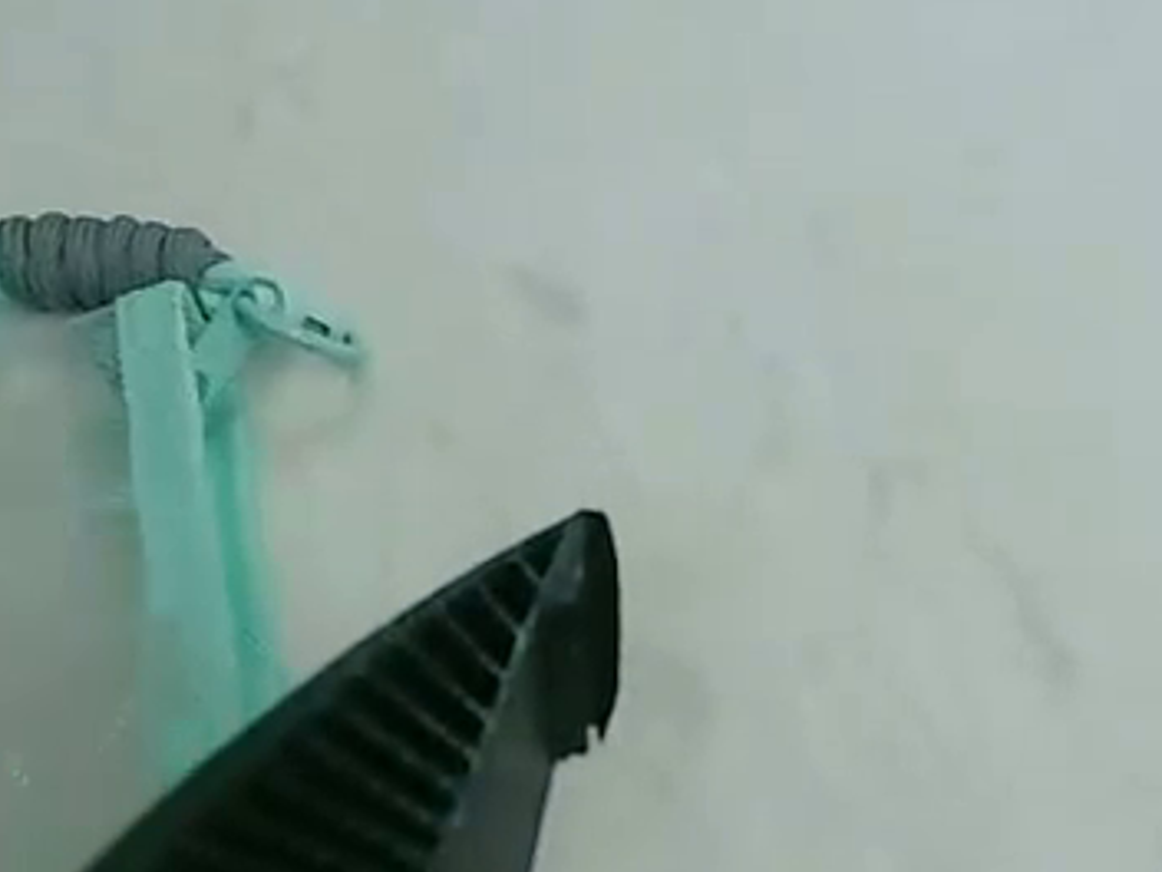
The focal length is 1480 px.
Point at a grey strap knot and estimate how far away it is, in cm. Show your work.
Pixel: (107, 252)
Endpoints: (110, 216), (110, 302)
Span in pixels = 302 − 216 = 86 px
Physical span ≈ 1.4 cm
Distance = focal length × physical span / span in pixels = 1480 × 1.4 / 86 = 24.1 cm
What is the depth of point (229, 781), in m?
0.097
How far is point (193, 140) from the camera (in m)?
0.266
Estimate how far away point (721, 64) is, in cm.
26.7
